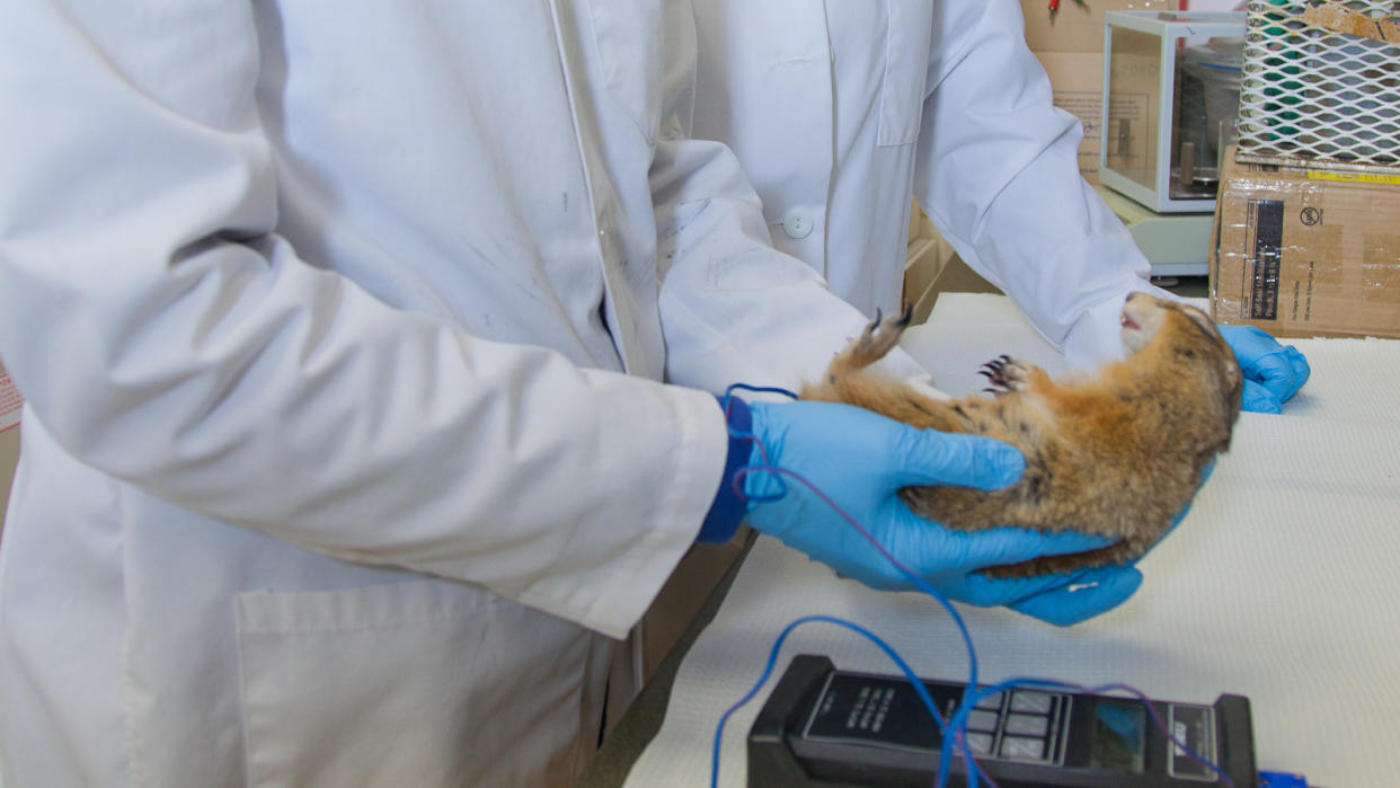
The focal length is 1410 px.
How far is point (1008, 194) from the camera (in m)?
1.120
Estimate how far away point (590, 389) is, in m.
0.645
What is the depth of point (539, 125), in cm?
72.6
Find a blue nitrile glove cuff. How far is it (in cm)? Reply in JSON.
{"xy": [735, 461], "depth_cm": 67.8}
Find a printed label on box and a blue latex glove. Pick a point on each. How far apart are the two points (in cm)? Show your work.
Printed label on box: pixel (1266, 258), depth: about 125.4 cm
Blue latex glove: pixel (913, 539), depth: about 68.2 cm
Offset in the image plane: about 44.2 cm
Depth offset = 125.4 - 68.2 = 57.2 cm
Total distance = sqrt(offset in the image plane^2 + depth offset^2) = sqrt(44.2^2 + 57.2^2) = 72.3 cm
